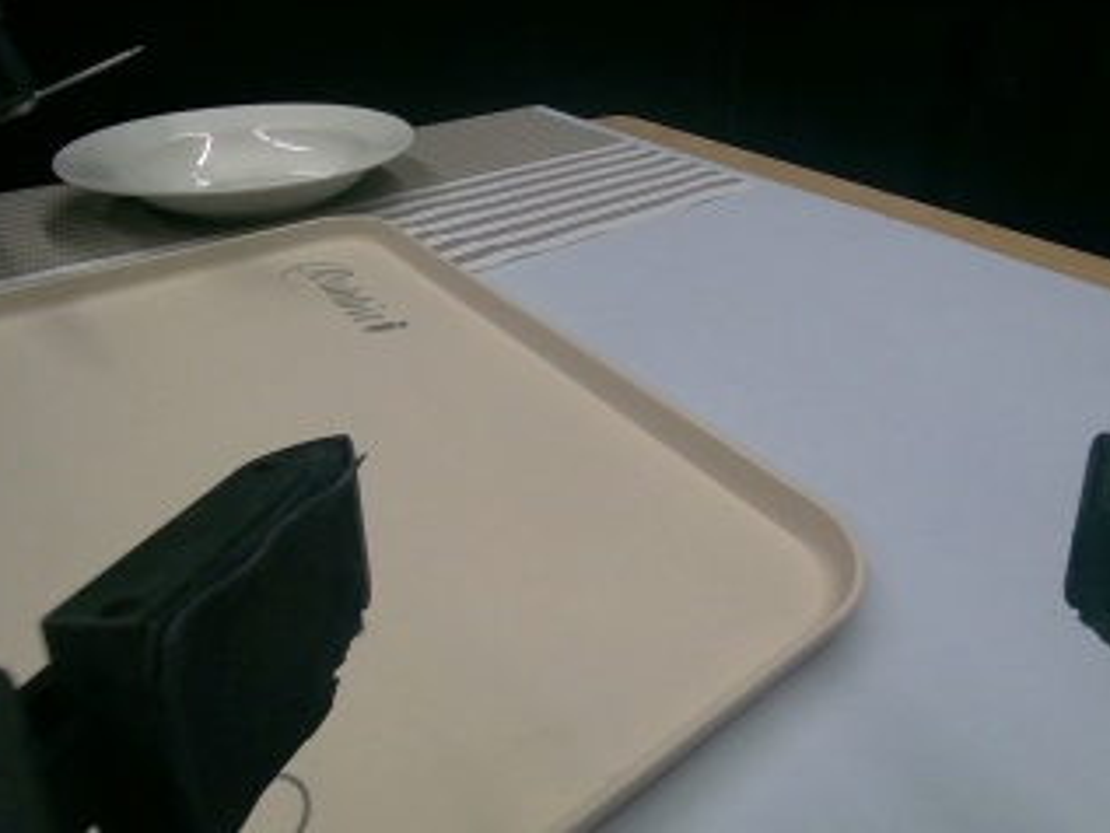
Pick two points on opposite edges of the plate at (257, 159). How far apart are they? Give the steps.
Actual size ~ 19.5 cm
Edges: (54, 161), (383, 161)
Apparent size = 383 - 54 = 329 px
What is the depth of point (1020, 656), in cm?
21.0
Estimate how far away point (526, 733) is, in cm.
18.6
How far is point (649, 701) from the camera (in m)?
0.194
